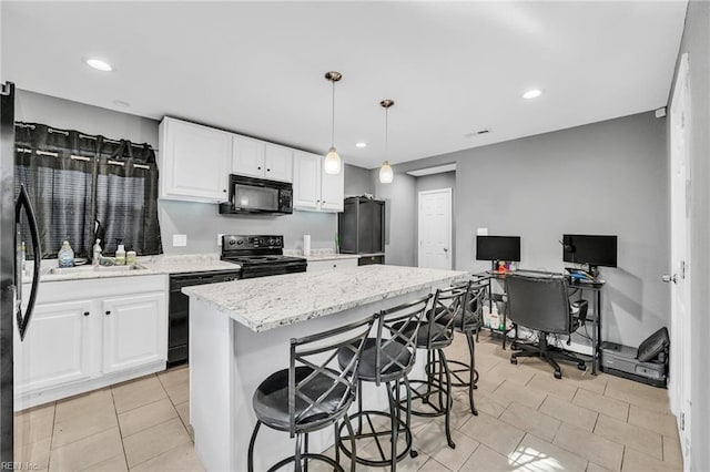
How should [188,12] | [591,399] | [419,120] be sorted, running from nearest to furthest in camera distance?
[188,12], [591,399], [419,120]

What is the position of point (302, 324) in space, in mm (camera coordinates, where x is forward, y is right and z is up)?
(1630, -276, -462)

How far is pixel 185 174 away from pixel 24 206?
6.04 feet

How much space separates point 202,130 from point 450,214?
4.10 meters

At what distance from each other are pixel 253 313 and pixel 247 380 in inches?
16.4

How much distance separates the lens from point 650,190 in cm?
300

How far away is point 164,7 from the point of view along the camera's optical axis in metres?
1.67

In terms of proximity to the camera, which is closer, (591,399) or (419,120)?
(591,399)

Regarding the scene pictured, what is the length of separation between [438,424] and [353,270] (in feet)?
4.02

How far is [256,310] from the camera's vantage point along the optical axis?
1.27 meters

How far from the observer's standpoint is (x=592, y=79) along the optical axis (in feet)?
7.88

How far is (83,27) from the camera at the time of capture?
1843 mm

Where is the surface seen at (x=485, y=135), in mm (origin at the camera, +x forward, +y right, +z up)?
(3762, 1575, 1213)

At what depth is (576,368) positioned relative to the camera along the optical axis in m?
2.99

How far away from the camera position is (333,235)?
5066 millimetres

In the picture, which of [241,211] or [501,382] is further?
[241,211]

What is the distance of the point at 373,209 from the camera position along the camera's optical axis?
5.04 m

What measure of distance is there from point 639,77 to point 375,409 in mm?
3143

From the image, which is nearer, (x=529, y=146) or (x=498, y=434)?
(x=498, y=434)

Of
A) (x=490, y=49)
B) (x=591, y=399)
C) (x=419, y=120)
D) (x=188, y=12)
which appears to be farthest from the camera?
(x=419, y=120)

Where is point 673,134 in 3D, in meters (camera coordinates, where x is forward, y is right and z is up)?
(2.30, 2.35, 0.75)

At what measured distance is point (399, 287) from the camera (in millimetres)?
1829

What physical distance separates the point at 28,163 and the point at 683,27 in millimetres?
4656
